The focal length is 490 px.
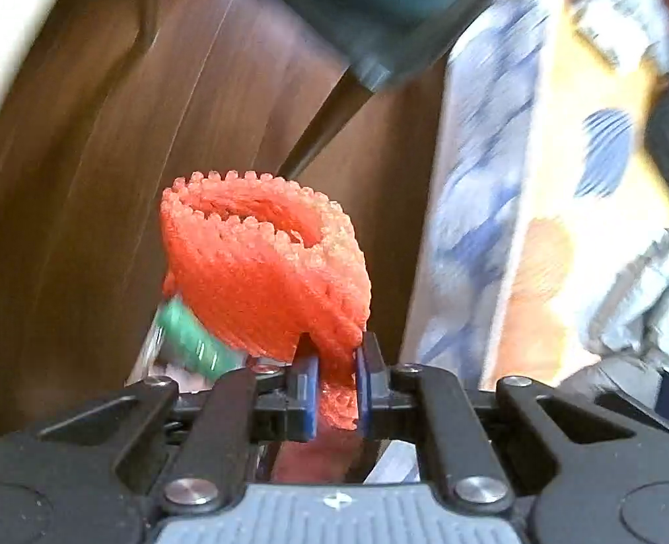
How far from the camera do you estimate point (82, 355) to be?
697 millimetres

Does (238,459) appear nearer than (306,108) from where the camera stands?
Yes

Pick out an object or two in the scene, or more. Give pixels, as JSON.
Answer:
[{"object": "orange foam net sleeve", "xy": [269, 276]}]

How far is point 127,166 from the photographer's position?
74.4 centimetres

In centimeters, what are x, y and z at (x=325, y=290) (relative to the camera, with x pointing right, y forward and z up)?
(-0.2, 13.0, -0.5)

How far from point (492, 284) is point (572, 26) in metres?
0.367

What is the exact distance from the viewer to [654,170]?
570 millimetres

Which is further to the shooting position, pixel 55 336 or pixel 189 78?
pixel 189 78

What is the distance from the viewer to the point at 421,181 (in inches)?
36.39

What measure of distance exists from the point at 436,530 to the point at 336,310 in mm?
78

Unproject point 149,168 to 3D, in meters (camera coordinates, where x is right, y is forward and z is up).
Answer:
(-0.302, 0.755, 0.164)

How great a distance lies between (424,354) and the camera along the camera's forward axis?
60.3 centimetres

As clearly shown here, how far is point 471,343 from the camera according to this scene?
1.716 feet

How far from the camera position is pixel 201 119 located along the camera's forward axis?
2.593 ft

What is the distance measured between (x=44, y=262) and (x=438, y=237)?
0.596 m

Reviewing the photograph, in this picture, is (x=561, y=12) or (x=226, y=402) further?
(x=561, y=12)

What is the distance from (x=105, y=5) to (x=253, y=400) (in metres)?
0.921

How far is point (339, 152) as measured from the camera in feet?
2.859
